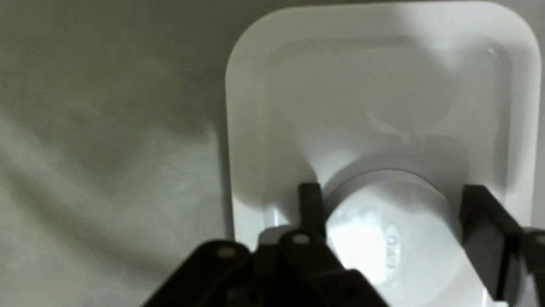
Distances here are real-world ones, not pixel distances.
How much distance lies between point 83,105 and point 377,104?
116 millimetres

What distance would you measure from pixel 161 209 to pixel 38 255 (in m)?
0.057

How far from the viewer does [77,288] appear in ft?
0.718

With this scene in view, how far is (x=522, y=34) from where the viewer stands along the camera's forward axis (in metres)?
0.177

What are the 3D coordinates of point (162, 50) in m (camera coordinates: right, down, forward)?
(-0.042, -0.040, 0.193)

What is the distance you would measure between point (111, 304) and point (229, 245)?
127mm

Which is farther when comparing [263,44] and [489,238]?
[263,44]

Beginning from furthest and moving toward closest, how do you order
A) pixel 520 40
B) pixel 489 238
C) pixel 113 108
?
pixel 113 108
pixel 520 40
pixel 489 238

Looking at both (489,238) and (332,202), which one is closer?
(489,238)

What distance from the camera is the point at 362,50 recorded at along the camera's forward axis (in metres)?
0.185

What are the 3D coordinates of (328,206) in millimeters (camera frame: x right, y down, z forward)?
(23, 21, 192)

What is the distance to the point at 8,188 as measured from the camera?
208mm

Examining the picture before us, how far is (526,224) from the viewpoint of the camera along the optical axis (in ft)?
0.650

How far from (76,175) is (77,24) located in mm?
60

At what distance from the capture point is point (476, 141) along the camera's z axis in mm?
195

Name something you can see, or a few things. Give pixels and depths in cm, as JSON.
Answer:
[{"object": "button", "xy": [424, 250], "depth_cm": 18.7}]

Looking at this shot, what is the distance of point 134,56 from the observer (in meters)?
0.194

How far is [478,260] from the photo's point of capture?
0.482 feet
